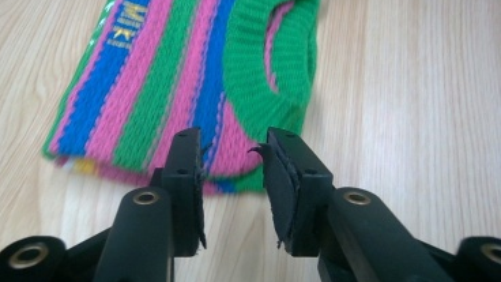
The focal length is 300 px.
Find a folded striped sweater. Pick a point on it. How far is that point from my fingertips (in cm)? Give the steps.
Where the fingertips would meet: at (238, 162), depth ≈ 11.2 cm
Folded striped sweater: at (196, 81), depth ≈ 16.9 cm
Ahead = object depth - fingertip depth = 16.9 - 11.2 = 5.7 cm
Right of the fingertips ≈ -1.9 cm
Down from the fingertips ≈ -4.5 cm
Straight-line distance = √(ahead² + right² + down²) = √(5.7² + (-1.9)² + (-4.5)²) = 7.5 cm
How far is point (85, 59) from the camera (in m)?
0.19
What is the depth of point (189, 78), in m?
0.17
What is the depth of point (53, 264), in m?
0.06
